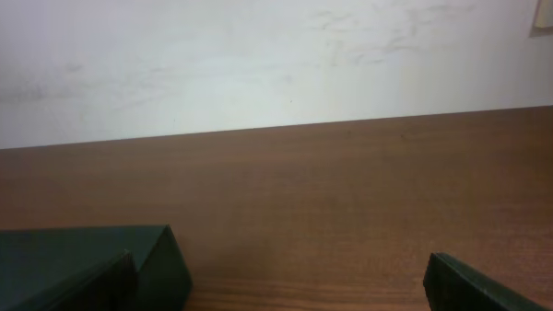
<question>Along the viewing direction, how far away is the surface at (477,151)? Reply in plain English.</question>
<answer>447 millimetres.</answer>
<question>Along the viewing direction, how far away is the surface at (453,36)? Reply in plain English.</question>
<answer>519 millimetres.</answer>
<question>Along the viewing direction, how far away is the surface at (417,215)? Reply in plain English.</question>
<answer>344 millimetres.</answer>
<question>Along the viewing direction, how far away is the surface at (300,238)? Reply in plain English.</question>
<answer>341 millimetres.</answer>
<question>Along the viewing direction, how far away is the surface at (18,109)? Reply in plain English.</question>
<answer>723 millimetres.</answer>
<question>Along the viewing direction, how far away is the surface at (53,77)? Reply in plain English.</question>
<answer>667 millimetres.</answer>
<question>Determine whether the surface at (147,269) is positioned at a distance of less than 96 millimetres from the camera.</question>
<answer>Nope</answer>
